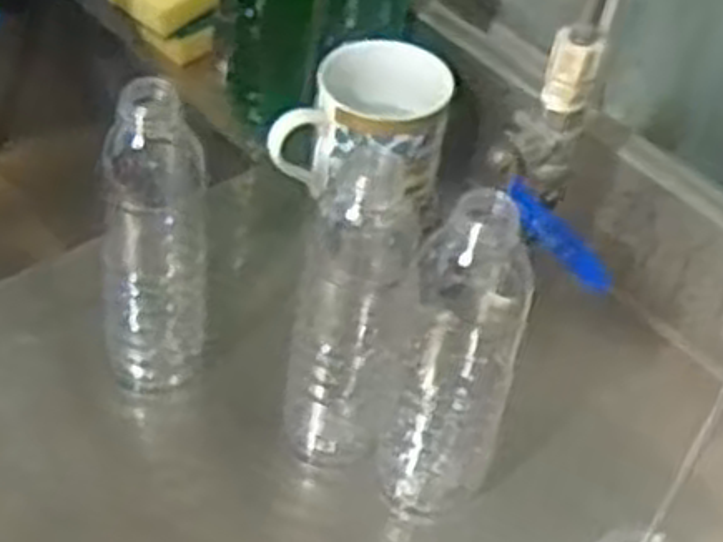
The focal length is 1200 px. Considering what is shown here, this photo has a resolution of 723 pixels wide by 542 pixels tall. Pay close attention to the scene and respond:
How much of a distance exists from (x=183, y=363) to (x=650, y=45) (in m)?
0.385

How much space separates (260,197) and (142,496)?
301mm

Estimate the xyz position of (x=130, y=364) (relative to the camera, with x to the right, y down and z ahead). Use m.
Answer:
(-0.143, 0.058, 0.726)

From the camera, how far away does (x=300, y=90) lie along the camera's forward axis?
87.8 centimetres

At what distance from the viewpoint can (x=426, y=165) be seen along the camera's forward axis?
0.826m

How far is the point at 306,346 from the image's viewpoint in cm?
67.6

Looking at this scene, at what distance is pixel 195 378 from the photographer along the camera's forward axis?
756 mm

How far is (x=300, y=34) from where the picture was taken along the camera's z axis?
86.0 cm

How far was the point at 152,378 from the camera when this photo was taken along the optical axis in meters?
0.746

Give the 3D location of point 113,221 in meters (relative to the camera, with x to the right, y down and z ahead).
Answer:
(-0.137, -0.027, 0.652)

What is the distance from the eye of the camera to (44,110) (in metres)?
1.227

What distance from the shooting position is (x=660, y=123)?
0.869 metres

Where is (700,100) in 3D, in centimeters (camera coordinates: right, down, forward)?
(22.3, -11.3, 84.1)

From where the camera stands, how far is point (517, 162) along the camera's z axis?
710 mm

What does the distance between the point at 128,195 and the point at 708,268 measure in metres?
0.358

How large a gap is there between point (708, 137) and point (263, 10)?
12.37 inches

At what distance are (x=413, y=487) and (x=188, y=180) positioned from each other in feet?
0.712
